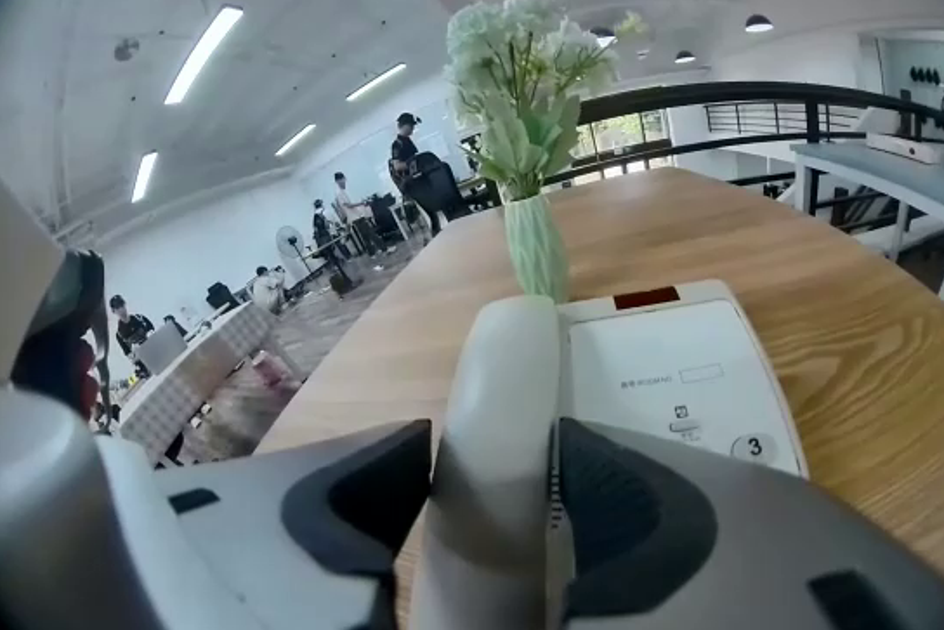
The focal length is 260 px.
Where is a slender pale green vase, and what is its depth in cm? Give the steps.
Position in the image: (540, 247)
Endpoints: (510, 258), (562, 245)
Size in the image = sqrt((562 - 510)^2 + (258 - 245)^2) = 54 px
Physical size ≈ 5.1 cm
Distance from the camera = focal length * physical size / size in the image = 260 * 5.1 / 54 = 24.6 cm
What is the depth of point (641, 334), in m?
0.132
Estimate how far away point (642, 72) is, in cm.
443.0
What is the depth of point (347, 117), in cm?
438.0
